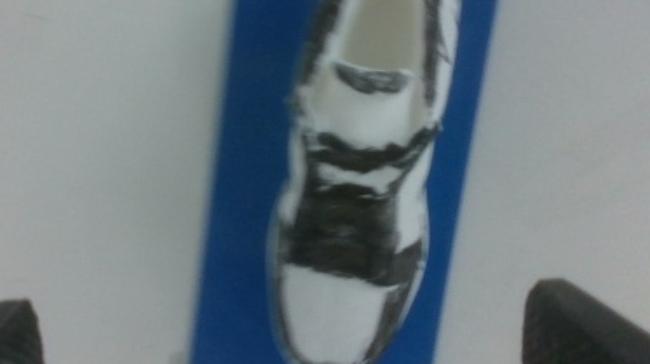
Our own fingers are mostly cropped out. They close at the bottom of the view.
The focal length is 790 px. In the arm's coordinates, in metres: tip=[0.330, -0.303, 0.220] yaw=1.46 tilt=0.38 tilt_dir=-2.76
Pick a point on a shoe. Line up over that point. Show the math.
Shoe: pixel (351, 232)
Going straight down, the gripper lands at: (359, 234)
Error right in the picture: about -0.002 m
Error up in the picture: about 0.001 m
Picture right, in the arm's axes = (cos(yaw), sin(yaw)) = (cos(1.46), sin(1.46)) = (0.111, 0.994)
Picture up, in the arm's axes = (-sin(yaw), cos(yaw)) = (-0.994, 0.111)
Move = error right * picture right + error up * picture up = -0.002 * (0.111, 0.994) + 0.001 * (-0.994, 0.111) = (-0.001, -0.002) m
Target = tip + move = (0.330, -0.303) + (-0.001, -0.002) = (0.329, -0.305) m
Length of the move = sqrt((-0.001)^2 + (-0.002)^2) = 0.002 m
Lined up already (within 0.02 m)? 0.002 < 0.02, so yes
